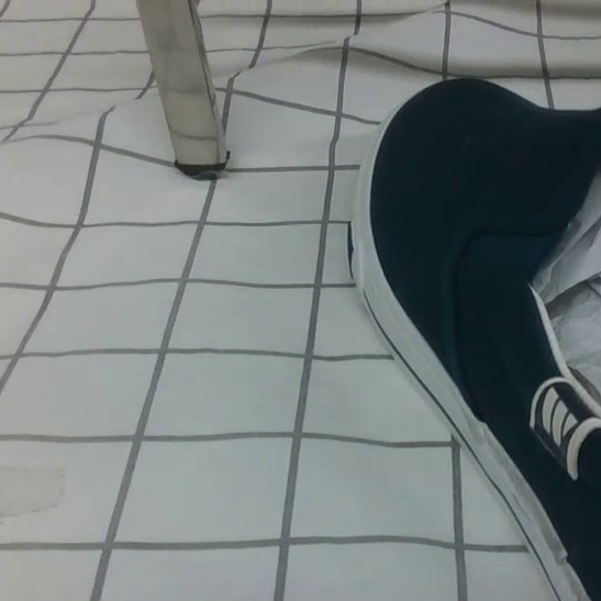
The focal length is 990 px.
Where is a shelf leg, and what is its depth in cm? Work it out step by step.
Position in the image: (185, 87)
Endpoints: (159, 94), (211, 81)
Apparent size = √((211 - 159)² + (94 - 81)²) = 54 px
Actual size ≈ 2.1 cm
Depth = focal length · actual size / apparent size = 990 · 2.1 / 54 = 38.5 cm
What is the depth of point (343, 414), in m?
0.30
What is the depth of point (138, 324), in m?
0.34
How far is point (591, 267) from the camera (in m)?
0.27
